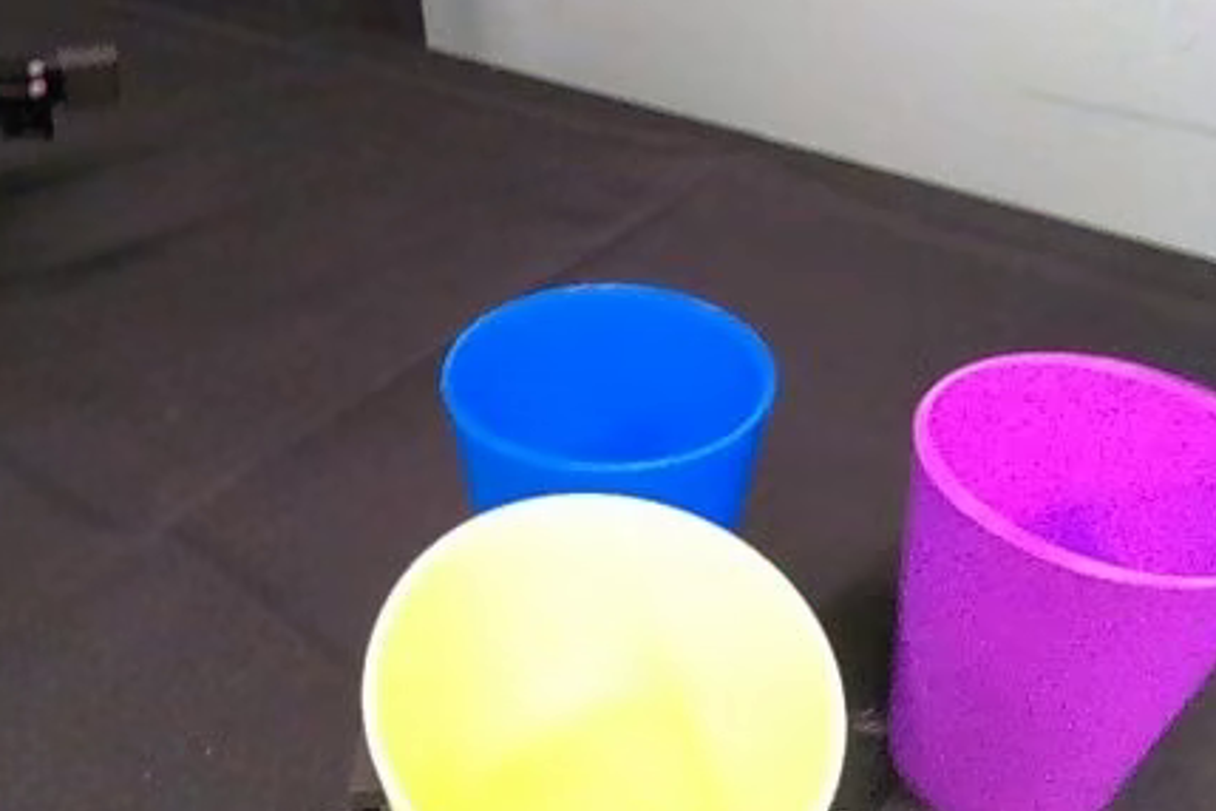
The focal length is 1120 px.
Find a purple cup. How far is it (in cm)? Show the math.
Pixel: (1109, 517)
Edges: (892, 752), (1193, 383)
Apparent size = sqrt((1193 - 892)^2 + (752 - 383)^2) = 476 px
Physical size ≈ 9.4 cm
Depth = focal length * physical size / apparent size = 1120 * 9.4 / 476 = 22.1 cm
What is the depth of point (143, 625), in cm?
27.7
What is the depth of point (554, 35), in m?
0.919
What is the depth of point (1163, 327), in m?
0.374
